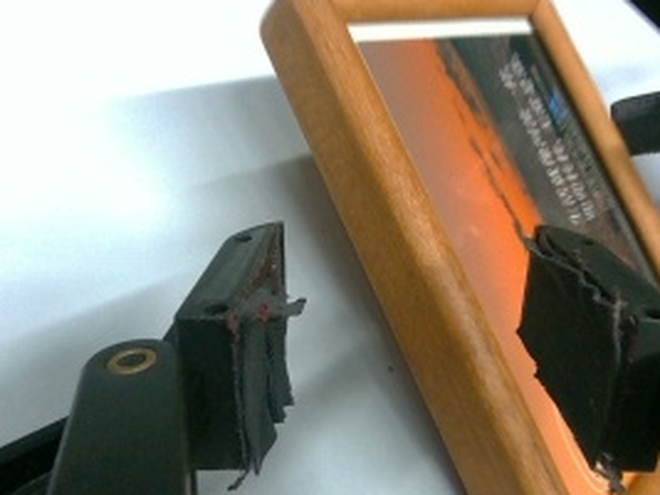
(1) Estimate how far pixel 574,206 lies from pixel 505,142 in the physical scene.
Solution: Around 0.033m.
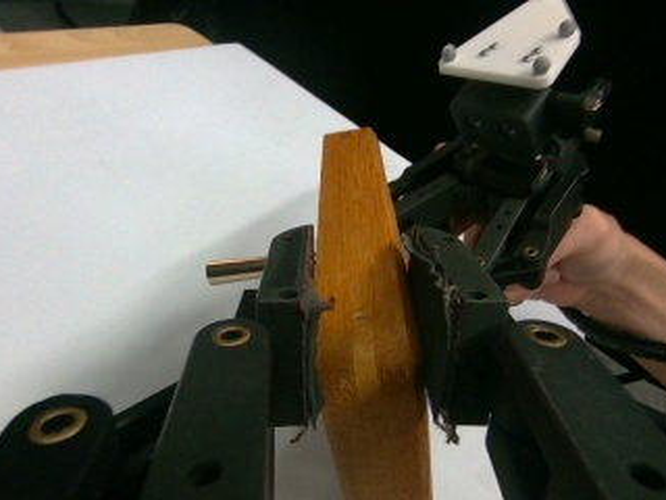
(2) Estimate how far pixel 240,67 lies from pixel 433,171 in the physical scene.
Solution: Around 0.360m.
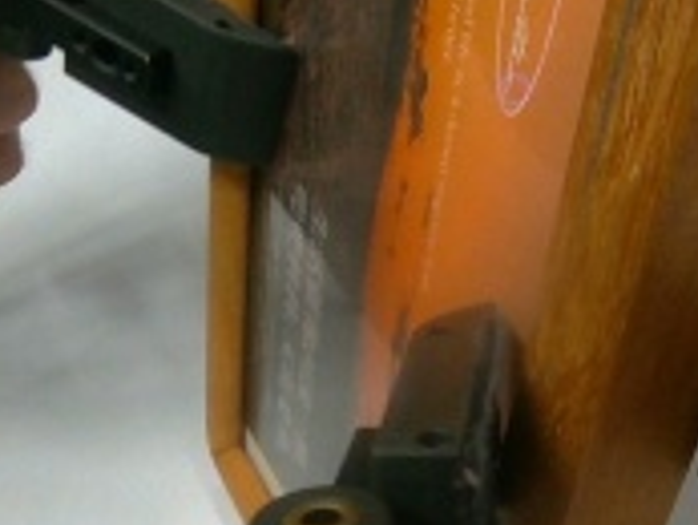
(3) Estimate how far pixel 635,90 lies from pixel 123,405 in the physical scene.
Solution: Around 0.223m.
